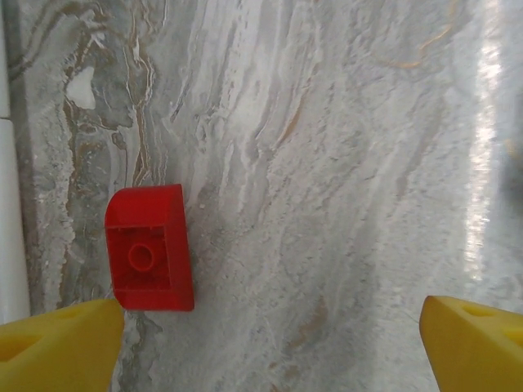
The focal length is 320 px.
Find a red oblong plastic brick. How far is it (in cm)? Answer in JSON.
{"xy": [145, 230], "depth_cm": 14.6}
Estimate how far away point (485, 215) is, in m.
0.136
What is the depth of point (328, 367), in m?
0.157
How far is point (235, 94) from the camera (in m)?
0.152
